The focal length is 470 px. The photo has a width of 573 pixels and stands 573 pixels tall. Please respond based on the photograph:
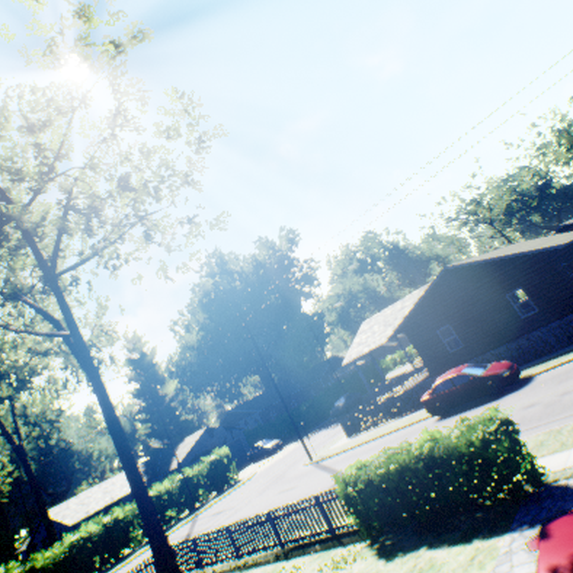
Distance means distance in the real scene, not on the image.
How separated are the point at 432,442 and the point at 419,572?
9.07 ft

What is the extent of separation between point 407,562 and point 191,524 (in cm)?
2679

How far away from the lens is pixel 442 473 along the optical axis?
12507mm

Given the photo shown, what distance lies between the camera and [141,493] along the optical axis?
19490 millimetres

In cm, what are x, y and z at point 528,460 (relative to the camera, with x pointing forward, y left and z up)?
(1176, -549, -385)

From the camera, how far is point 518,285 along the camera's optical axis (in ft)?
94.1

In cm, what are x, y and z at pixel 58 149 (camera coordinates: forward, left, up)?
(1756, 918, 555)

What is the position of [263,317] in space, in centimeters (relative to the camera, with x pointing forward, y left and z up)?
(7732, 394, -458)

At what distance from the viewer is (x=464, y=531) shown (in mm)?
11787

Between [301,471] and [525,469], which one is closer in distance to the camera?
[525,469]

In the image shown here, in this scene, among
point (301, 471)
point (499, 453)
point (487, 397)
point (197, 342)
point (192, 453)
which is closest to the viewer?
point (499, 453)

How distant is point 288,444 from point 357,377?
16.0 meters

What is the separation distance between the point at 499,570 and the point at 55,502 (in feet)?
297

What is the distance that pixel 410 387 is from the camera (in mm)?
33892

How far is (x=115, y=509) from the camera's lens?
1465 inches

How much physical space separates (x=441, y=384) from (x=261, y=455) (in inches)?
1290

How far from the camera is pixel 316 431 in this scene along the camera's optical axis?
5143 cm

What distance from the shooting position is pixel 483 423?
1177 cm

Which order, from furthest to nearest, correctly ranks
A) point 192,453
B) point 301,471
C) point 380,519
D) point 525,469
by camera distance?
point 192,453 > point 301,471 > point 380,519 > point 525,469

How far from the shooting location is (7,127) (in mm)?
16492

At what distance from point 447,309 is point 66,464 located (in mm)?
66285

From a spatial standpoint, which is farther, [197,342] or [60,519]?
[197,342]

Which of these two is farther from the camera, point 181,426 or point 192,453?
point 181,426
